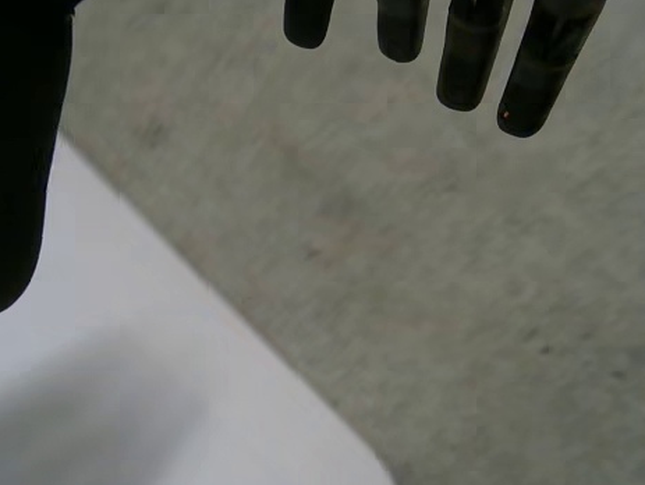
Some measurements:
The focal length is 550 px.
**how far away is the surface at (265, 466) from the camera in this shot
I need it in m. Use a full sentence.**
The range from the camera to the surface at (265, 466) is 0.410 m.

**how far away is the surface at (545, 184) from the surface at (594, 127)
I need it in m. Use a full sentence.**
As the crow flies, the surface at (594, 127) to the surface at (545, 184) is 0.065 m.

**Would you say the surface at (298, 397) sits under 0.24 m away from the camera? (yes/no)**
no

